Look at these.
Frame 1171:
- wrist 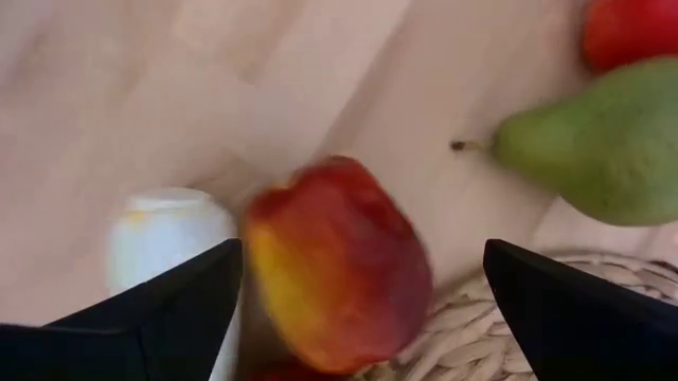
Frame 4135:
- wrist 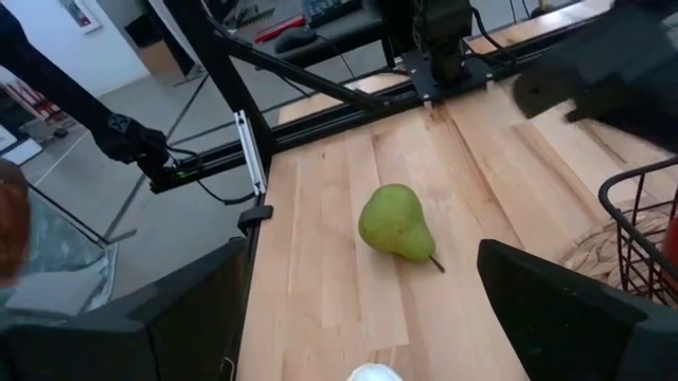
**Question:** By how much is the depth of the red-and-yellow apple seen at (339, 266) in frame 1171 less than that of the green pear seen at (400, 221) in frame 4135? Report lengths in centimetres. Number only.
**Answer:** 25.7

